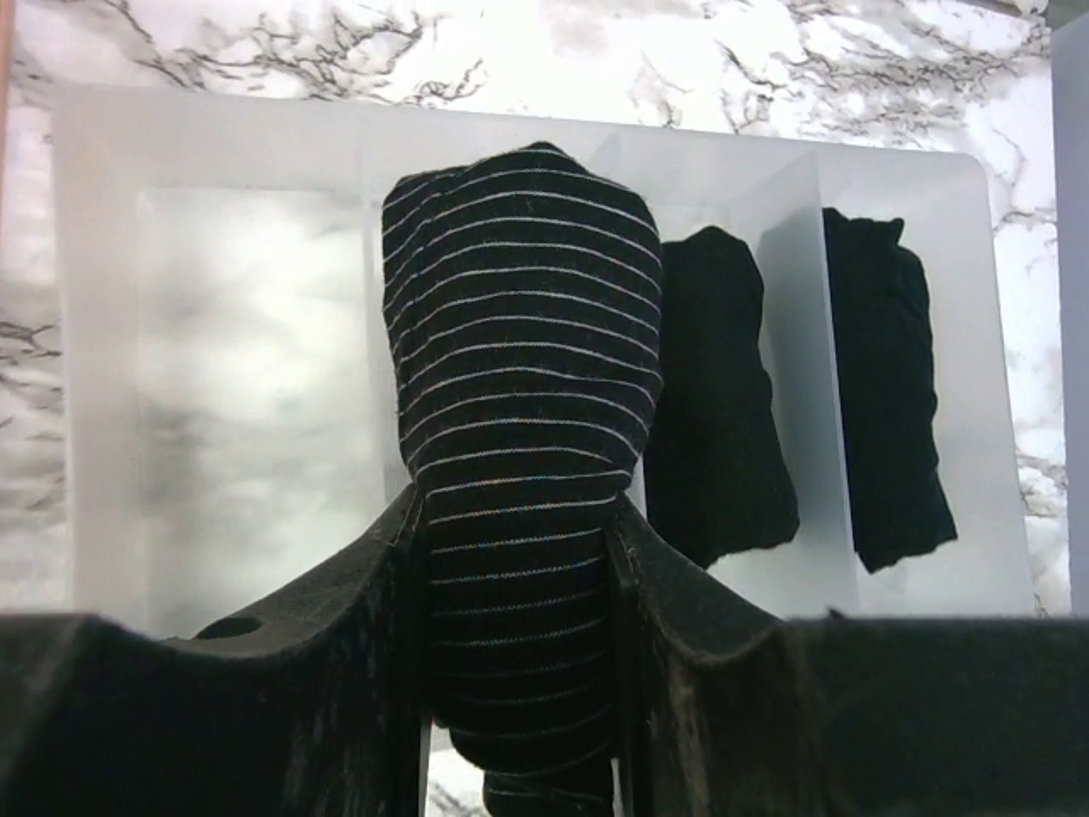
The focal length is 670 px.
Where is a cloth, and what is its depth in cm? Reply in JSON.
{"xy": [523, 298], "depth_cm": 12.0}
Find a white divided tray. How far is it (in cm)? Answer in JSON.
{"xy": [232, 416], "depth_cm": 21.3}
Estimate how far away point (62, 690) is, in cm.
3.6
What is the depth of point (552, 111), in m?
0.25
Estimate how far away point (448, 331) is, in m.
0.12
